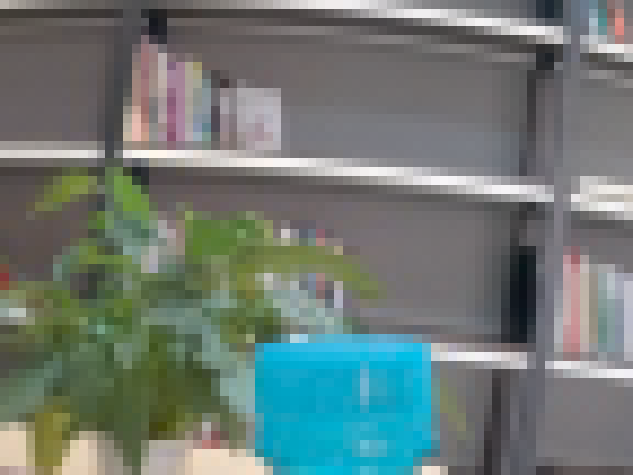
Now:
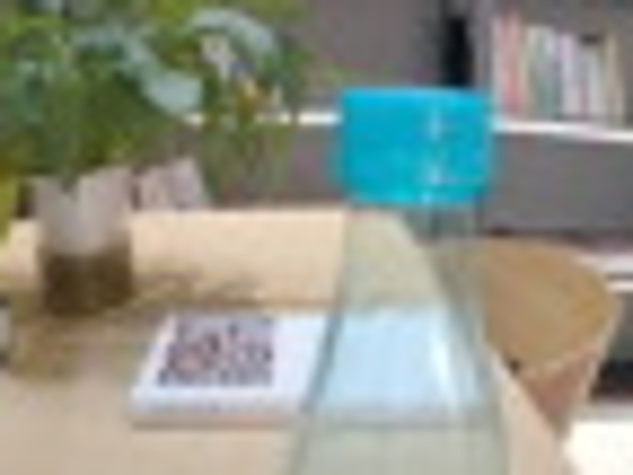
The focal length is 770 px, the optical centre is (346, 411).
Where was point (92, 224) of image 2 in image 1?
out of view
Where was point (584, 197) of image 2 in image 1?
out of view
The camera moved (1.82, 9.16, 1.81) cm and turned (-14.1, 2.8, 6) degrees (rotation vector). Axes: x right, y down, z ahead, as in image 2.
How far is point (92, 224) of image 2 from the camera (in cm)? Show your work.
Match in image 1: out of view, so can't triangulate
Estimated depth: about 67.5 cm
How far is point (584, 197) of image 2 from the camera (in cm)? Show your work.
Match in image 1: out of view, so can't triangulate
Estimated depth: about 221.7 cm
